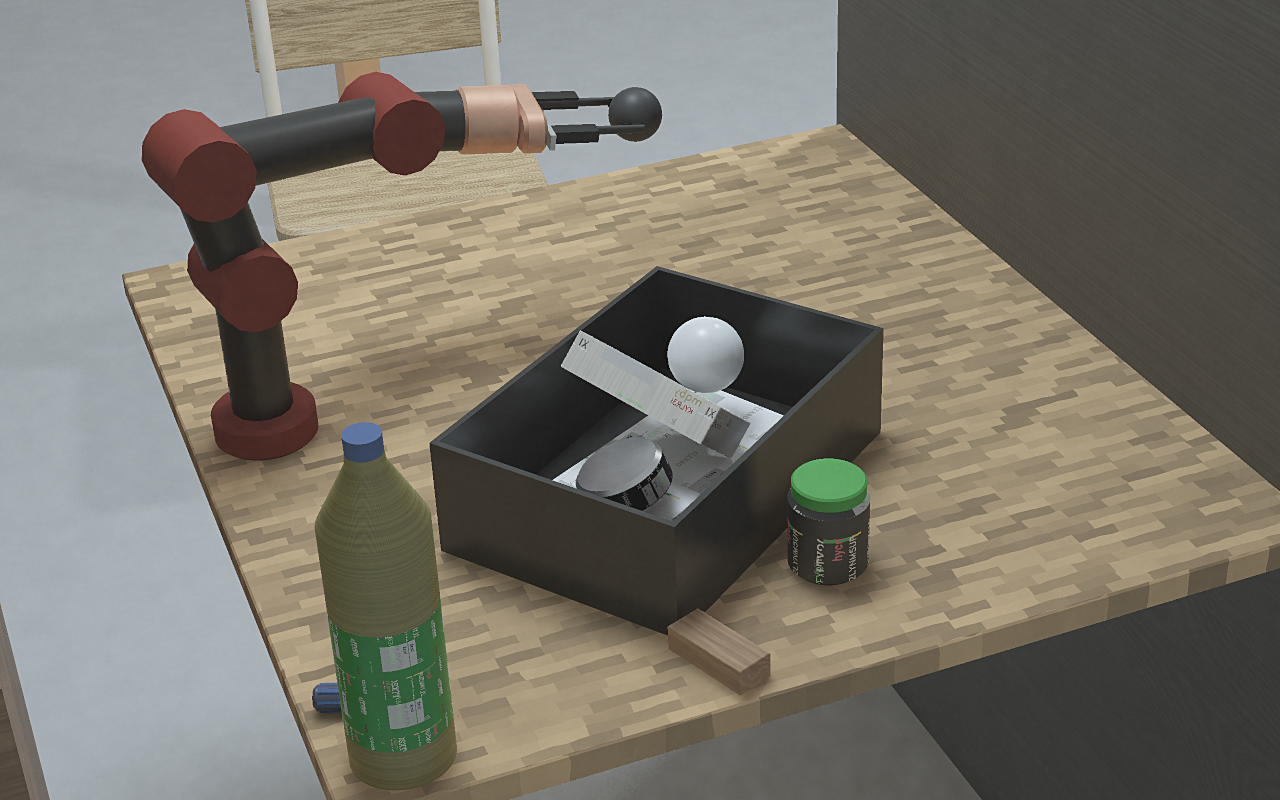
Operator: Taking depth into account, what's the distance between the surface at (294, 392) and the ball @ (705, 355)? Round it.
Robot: My estimate is 0.4 m.
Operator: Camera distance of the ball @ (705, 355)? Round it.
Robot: About 2.0 m.
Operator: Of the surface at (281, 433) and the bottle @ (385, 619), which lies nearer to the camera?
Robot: That would be the bottle @ (385, 619).
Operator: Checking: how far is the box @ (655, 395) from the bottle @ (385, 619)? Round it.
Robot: They're about 0.4 m apart.
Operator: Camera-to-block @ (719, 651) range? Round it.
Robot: Its depth is about 1.7 m.
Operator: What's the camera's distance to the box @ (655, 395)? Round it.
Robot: The camera is 1.9 m from the box @ (655, 395).
